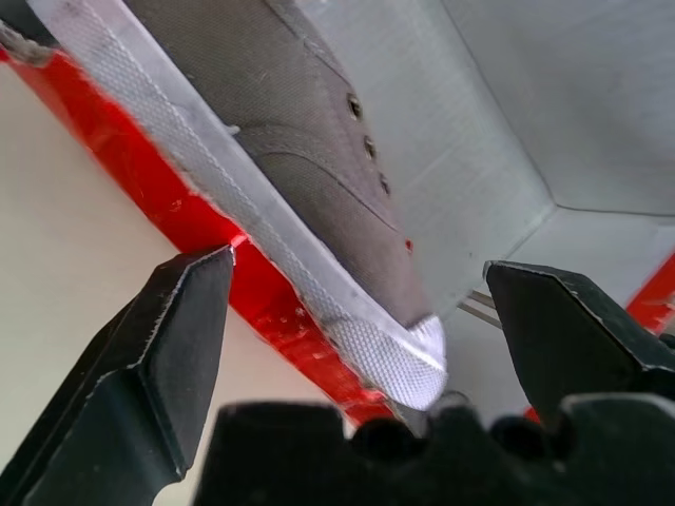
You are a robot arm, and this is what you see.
Input: Depth reading at point x=651, y=337? [mm] Tell me briefly.
Output: Close to 63 millimeters.
Input: What's the depth to point x=217, y=47? [mm] Tell me briefly.
Output: Somewhere near 88 millimeters.
Input: Which one is farther, camera-wise: point x=79, y=34 or point x=406, y=273? Tell me briefly.
Output: Probably point x=406, y=273.
Input: Camera-wise, point x=440, y=385 or point x=187, y=305, which is closer? Tell me briefly.
Output: Going with point x=187, y=305.
Input: More than 41 millimeters between the camera and point x=231, y=71?
Output: Yes.
